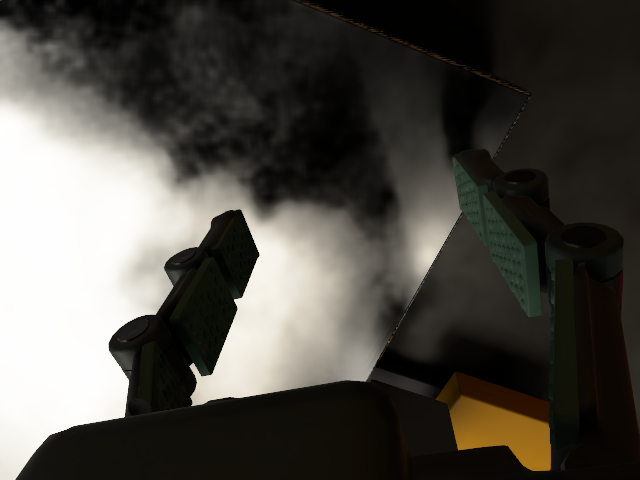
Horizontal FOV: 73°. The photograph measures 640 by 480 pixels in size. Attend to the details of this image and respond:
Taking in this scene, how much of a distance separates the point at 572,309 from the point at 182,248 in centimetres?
18.4

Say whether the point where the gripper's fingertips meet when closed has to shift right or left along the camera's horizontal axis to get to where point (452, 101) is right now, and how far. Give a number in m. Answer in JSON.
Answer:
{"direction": "right", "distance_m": 0.043}

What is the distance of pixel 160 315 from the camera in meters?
0.132

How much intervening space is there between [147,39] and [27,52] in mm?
54

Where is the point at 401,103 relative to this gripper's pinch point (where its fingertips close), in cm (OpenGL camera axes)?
(2.3, 5.2, -1.0)

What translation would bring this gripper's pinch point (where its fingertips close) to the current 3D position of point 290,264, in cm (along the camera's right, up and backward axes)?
(-2.7, -1.8, -5.2)

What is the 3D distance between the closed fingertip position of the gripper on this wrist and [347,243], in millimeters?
44

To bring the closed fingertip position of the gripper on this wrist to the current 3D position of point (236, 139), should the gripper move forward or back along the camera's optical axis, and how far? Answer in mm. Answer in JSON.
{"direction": "forward", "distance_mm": 23}

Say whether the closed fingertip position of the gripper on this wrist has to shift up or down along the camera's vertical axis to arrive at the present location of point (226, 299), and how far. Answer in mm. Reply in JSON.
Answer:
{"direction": "down", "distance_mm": 27}

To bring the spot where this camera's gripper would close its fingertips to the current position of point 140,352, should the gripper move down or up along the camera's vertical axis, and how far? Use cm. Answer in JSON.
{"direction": "down", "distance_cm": 3.6}

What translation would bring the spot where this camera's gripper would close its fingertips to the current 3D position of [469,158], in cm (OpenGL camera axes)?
(4.4, 2.5, 1.0)

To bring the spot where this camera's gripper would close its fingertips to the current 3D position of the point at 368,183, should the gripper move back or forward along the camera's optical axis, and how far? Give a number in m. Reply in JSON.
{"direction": "forward", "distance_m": 0.028}

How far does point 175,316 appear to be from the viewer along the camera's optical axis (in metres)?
0.126

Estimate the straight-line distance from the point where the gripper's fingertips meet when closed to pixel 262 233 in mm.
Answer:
60

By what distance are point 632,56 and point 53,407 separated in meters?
0.398

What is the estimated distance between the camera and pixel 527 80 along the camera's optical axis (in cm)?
23.0

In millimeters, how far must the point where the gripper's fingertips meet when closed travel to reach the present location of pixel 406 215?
45

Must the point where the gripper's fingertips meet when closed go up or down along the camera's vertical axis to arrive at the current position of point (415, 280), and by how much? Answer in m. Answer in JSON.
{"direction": "down", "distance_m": 0.026}

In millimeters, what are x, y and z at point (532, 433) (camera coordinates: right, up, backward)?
(141, -128, -289)

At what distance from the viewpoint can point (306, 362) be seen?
25.4cm
